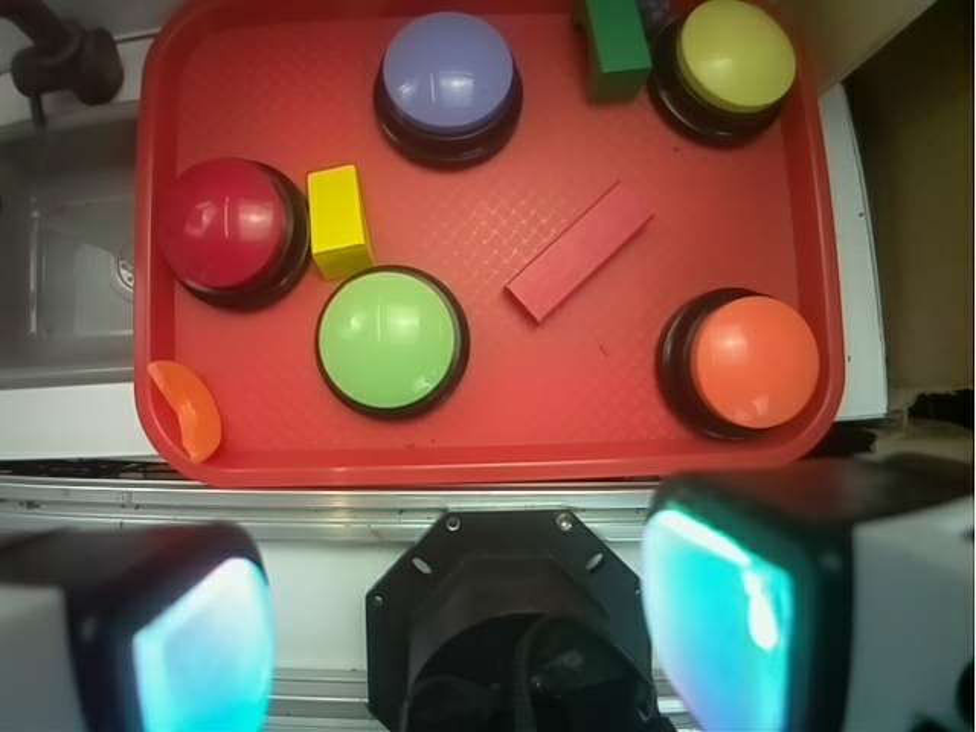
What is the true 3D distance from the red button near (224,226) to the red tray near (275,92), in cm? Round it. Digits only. 10
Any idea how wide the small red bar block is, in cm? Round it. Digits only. 3
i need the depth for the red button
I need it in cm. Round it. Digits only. 26
